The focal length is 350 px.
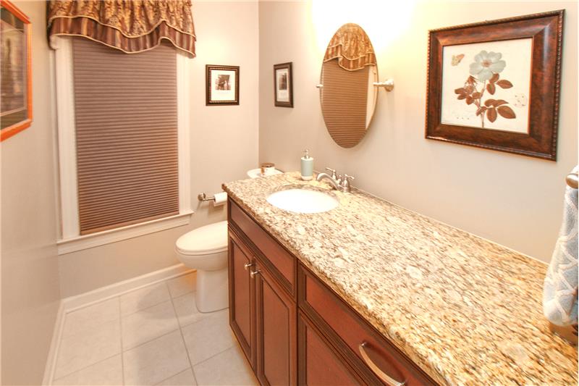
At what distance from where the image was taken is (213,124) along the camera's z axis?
107 inches

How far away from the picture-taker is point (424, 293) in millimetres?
904

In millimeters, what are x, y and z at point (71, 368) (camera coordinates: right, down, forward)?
(-1209, 970, 1915)

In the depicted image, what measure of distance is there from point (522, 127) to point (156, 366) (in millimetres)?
2078

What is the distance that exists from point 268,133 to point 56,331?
1.95 m

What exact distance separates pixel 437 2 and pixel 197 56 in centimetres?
178

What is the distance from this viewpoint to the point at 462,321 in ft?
2.61

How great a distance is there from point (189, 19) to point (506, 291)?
95.5 inches

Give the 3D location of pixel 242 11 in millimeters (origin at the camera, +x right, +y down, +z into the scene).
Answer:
(-365, -1398, 2660)

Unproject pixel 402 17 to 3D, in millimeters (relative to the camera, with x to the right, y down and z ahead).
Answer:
(481, -743, 1467)

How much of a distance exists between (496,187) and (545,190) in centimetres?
15

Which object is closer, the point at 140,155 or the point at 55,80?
the point at 55,80

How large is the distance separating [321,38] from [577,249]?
1718mm

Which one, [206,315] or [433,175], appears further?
[206,315]

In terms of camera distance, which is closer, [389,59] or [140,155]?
[389,59]

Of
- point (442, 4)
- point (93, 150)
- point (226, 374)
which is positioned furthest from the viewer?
point (93, 150)

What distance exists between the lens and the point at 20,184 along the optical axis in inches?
56.7

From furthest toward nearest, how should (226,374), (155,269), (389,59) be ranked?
(155,269) > (226,374) > (389,59)

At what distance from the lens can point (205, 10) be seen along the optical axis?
2.52 m

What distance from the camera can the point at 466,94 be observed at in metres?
1.24

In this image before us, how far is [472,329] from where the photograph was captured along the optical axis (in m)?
0.77

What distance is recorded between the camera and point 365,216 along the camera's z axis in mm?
1467

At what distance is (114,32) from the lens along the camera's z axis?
215 cm
